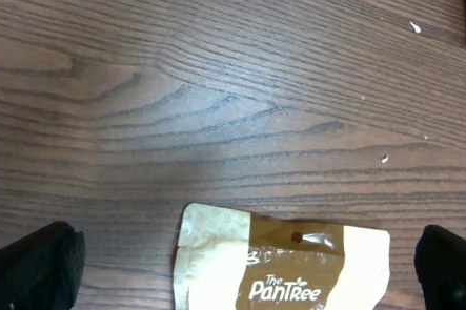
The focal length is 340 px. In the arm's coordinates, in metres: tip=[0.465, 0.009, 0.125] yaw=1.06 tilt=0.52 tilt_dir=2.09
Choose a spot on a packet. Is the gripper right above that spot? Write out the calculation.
Packet: pixel (259, 263)
Where the gripper would land: (182, 171)
Error right in the image ≈ 0.046 m
Error up in the image ≈ -0.058 m
Image right, in the arm's axes = (cos(yaw), sin(yaw)) = (cos(1.06), sin(1.06)) = (0.489, 0.872)
Image up, in the arm's axes = (-sin(yaw), cos(yaw)) = (-0.872, 0.489)
Move = error right × image right + error up × image up = 0.046 × (0.489, 0.872) + (-0.058) × (-0.872, 0.489) = (0.073, 0.012) m
Target = tip + move = (0.465, 0.009) + (0.073, 0.012) = (0.538, 0.021) m
Length of the move = √(0.073² + 0.012²) = 0.074 m
Lined up (within 0.02 m)? 0.074 ≥ 0.02, so no
